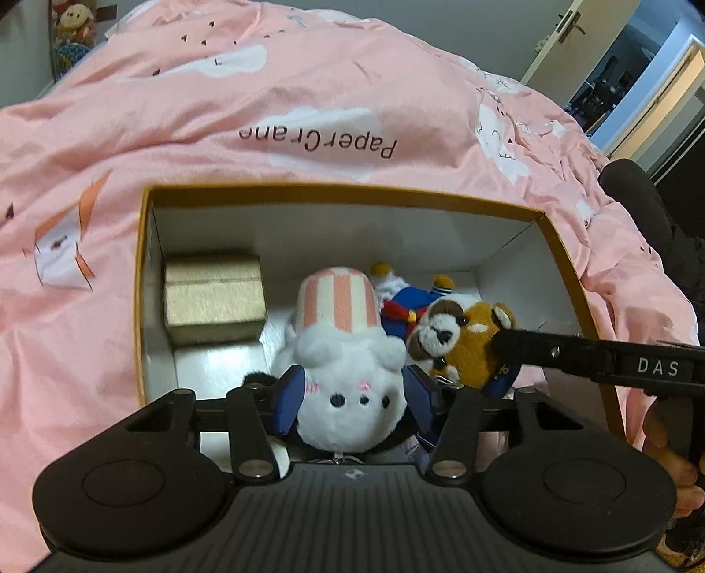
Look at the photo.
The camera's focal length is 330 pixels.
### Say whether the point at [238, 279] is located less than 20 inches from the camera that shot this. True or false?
true

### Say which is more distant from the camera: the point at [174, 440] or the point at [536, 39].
the point at [536, 39]

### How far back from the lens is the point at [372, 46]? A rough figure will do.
14 inches

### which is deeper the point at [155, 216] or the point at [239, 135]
the point at [239, 135]

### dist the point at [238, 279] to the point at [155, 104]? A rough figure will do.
9 inches

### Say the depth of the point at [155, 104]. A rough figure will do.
9 inches

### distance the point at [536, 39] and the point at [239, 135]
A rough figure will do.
77 inches

